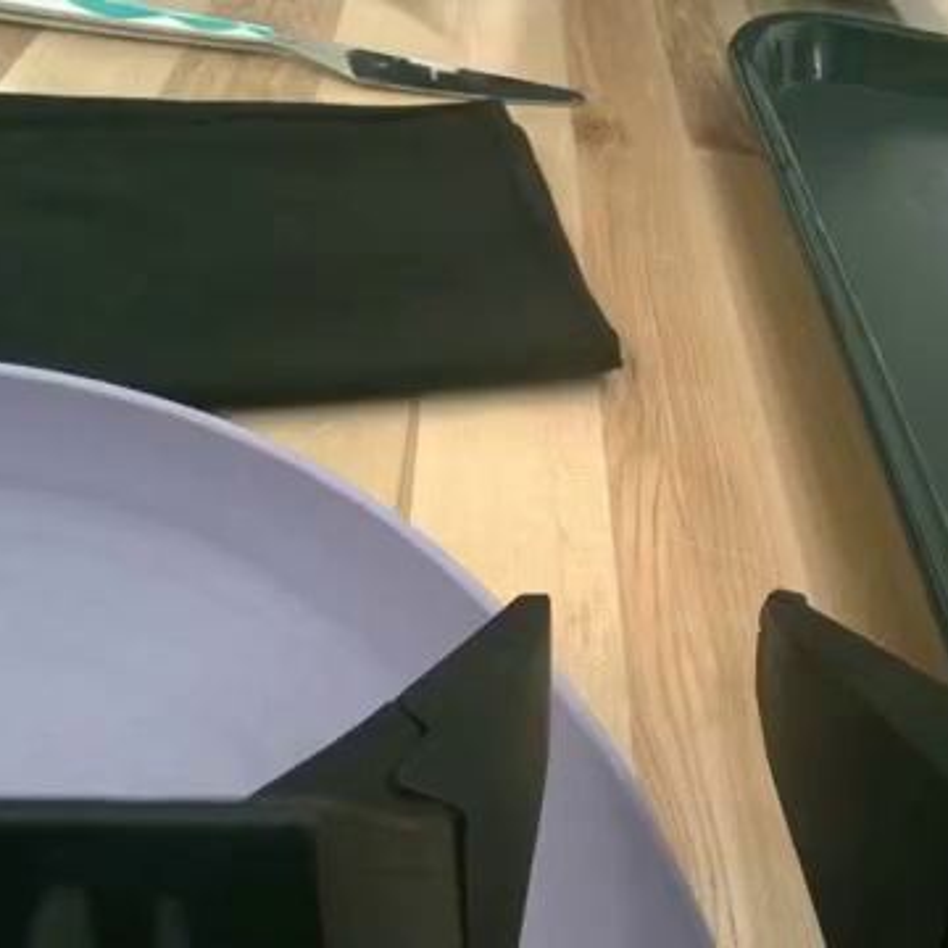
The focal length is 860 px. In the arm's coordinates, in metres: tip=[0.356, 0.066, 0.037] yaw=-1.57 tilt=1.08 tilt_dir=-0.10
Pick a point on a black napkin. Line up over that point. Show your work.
Black napkin: at (204, 251)
Going straight down, the gripper lands at: (609, 709)
Error right in the picture ≈ -0.097 m
Error up in the picture ≈ 0.127 m
Picture right, in the arm's axes = (cos(yaw), sin(yaw)) = (cos(-1.57), sin(-1.57)) = (0.001, -1.000)
Picture up, in the arm's axes = (-sin(yaw), cos(yaw)) = (1.000, 0.001)
Move = error right · picture right + error up · picture up = -0.097 · (0.001, -1.000) + 0.127 · (1.000, 0.001) = (0.127, 0.097) m
Target = tip + move = (0.356, 0.066) + (0.127, 0.097) = (0.483, 0.163) m
Distance to move = √(0.127² + 0.097²) = 0.160 m
Already lined up (within 0.02 m)? 0.160 ≥ 0.02, so no
